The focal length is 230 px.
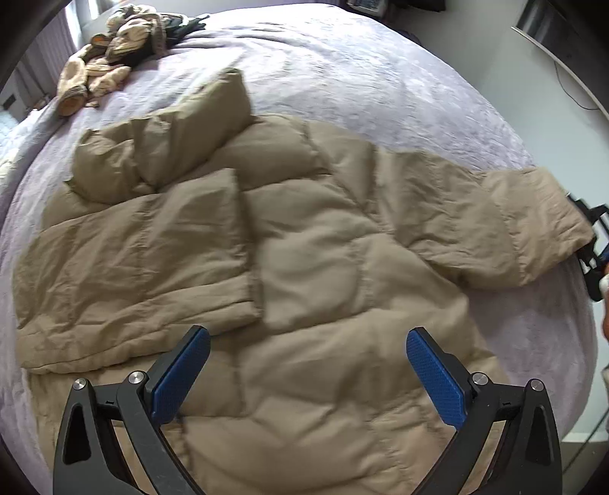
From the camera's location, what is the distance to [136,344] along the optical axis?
0.412ft

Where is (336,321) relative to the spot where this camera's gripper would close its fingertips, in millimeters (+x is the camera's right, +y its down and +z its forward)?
(19, 6, 18)

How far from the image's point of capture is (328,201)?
18.3cm

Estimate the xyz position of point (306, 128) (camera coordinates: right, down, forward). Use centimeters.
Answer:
(-0.1, -12.9, 20.8)

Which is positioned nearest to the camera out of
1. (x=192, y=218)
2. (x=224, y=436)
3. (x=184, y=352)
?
(x=184, y=352)

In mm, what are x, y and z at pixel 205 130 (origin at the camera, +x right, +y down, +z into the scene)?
(-94, -119, 181)

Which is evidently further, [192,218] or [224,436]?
[192,218]

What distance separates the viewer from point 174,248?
0.154 m

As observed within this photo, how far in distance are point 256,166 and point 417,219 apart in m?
0.143

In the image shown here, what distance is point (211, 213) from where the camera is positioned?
0.165 m

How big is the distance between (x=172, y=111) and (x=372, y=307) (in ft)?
0.818

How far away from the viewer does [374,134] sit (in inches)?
9.76

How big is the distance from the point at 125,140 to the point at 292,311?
26.7 cm

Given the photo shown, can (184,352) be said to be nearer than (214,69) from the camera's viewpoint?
Yes

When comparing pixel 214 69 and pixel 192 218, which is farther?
pixel 214 69

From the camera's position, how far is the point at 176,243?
0.154 metres

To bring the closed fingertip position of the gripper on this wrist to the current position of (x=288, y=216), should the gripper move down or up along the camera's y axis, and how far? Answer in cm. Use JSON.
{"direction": "up", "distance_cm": 6.7}

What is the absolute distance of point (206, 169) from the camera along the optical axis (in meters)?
0.196

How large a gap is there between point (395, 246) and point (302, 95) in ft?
0.818

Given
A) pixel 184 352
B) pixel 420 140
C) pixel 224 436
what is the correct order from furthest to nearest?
pixel 420 140, pixel 224 436, pixel 184 352

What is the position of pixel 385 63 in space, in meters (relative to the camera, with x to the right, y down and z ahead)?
(0.165, -0.411, 0.349)

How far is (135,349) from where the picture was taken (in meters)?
0.126

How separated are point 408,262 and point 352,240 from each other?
1.80 inches

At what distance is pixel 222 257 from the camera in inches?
6.33

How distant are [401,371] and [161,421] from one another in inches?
5.47

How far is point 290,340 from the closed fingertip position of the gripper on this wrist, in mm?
21

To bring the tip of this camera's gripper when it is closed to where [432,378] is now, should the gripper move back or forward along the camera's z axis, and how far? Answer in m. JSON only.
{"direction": "back", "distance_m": 0.056}
